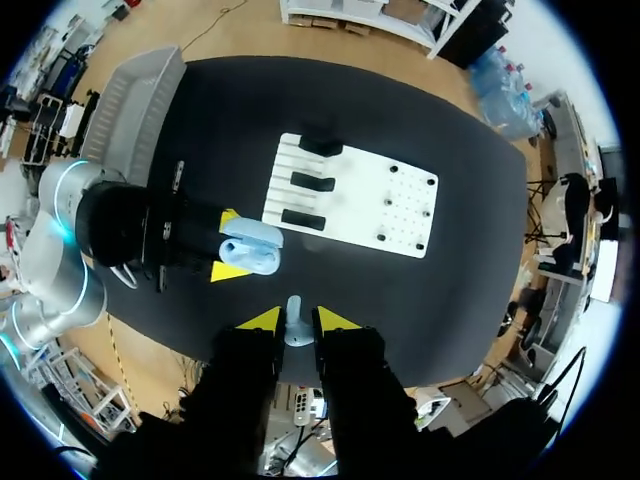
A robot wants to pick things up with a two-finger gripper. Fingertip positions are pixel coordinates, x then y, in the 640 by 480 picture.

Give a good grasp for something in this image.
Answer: [[308, 196], [314, 171]]

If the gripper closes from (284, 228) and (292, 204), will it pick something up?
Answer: Yes

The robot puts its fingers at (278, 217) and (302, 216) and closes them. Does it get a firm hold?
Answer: No

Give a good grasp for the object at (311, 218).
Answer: [[300, 232], [306, 206]]

